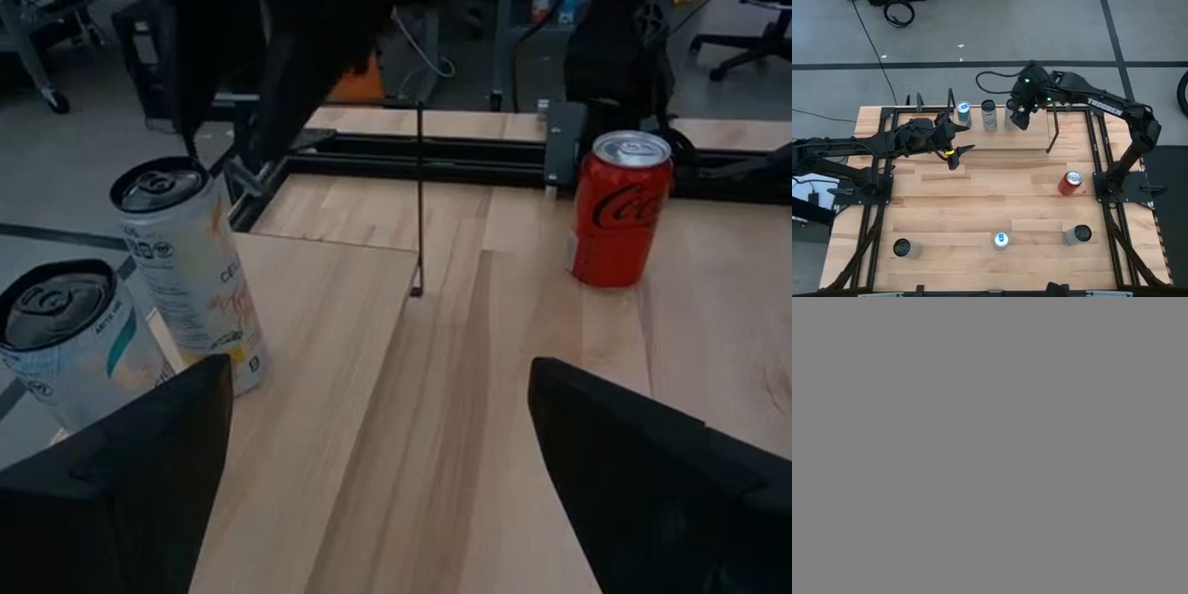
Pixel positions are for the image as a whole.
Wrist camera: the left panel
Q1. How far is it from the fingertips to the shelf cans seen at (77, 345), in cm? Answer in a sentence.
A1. From the fingertips, the distance to the shelf cans seen at (77, 345) comes to 16.1cm.

